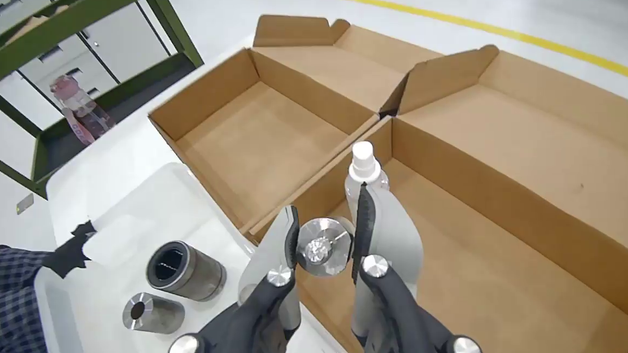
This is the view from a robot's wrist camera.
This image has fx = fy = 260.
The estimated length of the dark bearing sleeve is 3 inches.
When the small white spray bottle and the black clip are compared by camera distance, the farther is the black clip.
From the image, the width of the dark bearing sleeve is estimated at 2 inches.
